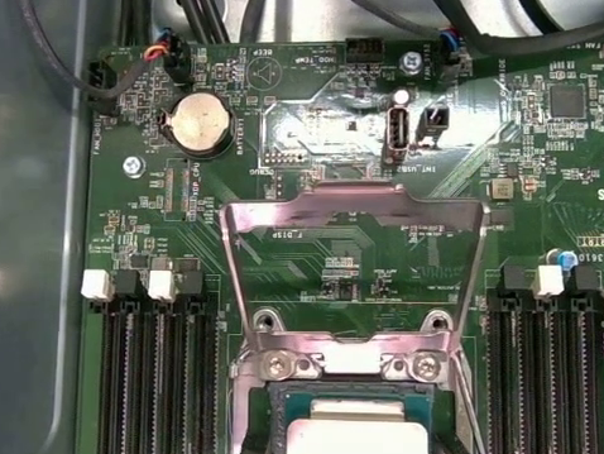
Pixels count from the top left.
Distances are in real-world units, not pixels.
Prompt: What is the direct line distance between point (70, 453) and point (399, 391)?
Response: 0.109 m

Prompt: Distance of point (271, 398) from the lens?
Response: 0.154 m

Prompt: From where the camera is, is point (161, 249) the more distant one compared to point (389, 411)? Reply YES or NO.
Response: YES

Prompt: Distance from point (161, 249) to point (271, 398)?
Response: 0.061 m

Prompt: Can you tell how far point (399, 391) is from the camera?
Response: 0.148 m

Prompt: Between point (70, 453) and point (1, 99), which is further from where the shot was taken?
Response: Point (70, 453)

